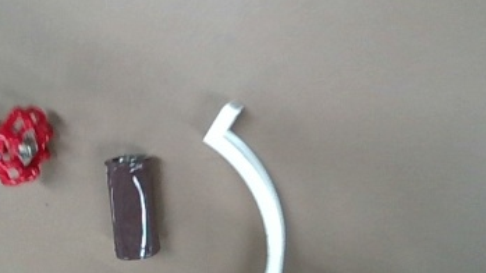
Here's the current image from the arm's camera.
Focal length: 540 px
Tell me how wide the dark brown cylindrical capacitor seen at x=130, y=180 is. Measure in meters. about 0.027 meters
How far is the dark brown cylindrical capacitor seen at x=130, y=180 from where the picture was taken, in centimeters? about 33.2 centimeters
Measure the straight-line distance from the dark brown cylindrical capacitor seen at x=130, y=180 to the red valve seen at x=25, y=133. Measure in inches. about 2.8 inches
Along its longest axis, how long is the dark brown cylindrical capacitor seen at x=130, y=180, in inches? about 2.5 inches
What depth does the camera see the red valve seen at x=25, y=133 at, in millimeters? about 332 millimeters
